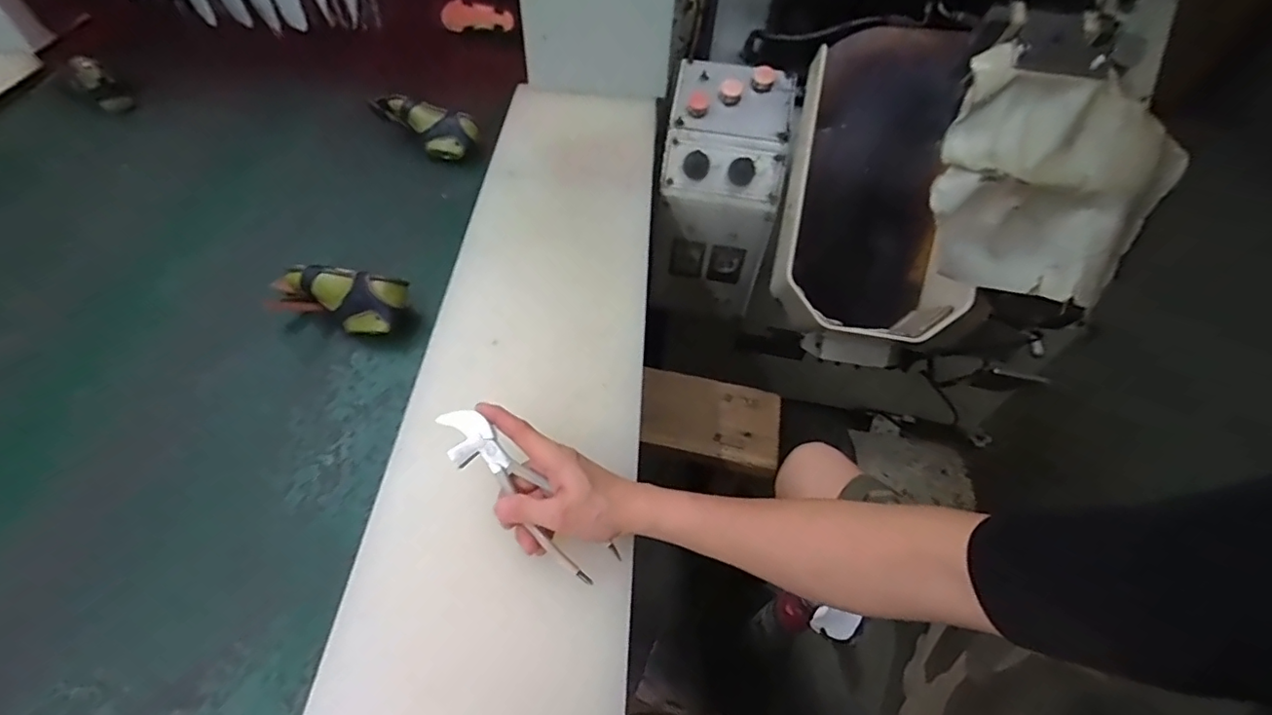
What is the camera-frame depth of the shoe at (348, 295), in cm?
66.5
